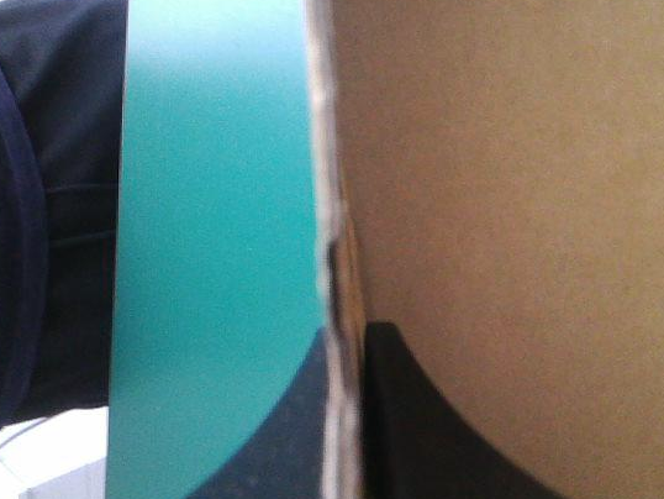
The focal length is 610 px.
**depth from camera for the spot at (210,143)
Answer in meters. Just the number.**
0.437

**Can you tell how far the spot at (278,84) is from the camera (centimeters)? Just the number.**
38.3

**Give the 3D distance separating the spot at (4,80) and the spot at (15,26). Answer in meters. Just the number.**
0.094

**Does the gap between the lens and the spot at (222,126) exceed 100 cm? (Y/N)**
N

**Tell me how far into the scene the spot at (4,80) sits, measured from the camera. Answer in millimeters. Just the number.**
707

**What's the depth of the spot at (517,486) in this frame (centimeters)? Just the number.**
6.8

